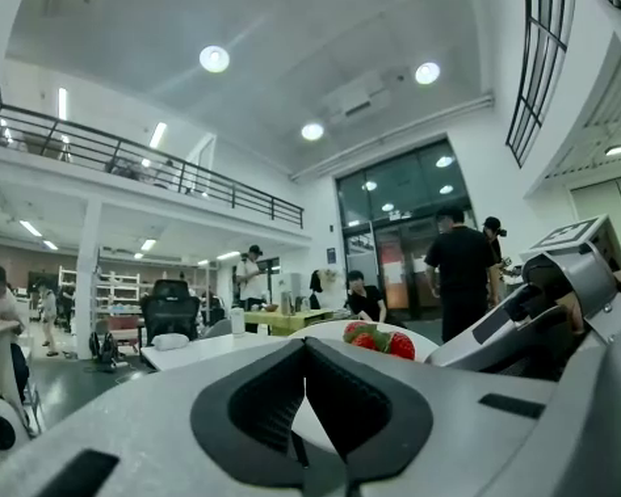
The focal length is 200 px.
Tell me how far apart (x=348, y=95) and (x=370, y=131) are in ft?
5.62

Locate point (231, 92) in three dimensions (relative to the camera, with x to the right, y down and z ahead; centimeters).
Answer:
(-187.7, -381.5, 384.0)

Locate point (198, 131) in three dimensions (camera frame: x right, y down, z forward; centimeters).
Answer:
(-338.5, -358.5, 499.6)

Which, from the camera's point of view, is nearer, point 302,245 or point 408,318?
point 408,318

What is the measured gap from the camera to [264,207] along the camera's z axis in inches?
218.29

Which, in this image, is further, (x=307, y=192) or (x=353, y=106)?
(x=307, y=192)

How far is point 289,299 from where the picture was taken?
2487 mm

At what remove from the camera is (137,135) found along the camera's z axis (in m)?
4.38

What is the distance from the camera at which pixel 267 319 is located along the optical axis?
2394 millimetres

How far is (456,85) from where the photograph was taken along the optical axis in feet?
12.02

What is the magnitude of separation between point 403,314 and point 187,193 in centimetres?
614.4

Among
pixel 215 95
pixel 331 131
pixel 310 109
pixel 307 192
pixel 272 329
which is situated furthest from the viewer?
pixel 307 192

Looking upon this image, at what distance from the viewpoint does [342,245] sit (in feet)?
20.17

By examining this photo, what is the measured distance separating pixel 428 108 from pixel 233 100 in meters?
5.33

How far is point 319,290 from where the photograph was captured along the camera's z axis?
593.3cm

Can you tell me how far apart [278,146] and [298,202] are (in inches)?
81.91

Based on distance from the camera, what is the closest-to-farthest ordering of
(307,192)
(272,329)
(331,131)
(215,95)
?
(272,329) < (215,95) < (331,131) < (307,192)

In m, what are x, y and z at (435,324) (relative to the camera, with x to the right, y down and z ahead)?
(3.080, 1.886, 4.353)

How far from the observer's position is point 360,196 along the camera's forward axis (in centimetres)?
613.0

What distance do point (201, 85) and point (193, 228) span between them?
11.306ft

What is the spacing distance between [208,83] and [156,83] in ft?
3.93

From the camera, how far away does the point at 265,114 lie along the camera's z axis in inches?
186.34

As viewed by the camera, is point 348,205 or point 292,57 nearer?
point 292,57
